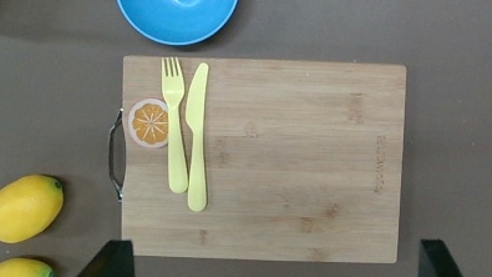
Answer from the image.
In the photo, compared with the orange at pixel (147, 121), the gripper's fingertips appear lower.
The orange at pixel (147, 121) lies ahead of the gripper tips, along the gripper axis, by 39.4 centimeters.
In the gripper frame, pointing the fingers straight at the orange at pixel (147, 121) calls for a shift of 17.7 centimeters left and 3.5 centimeters down.
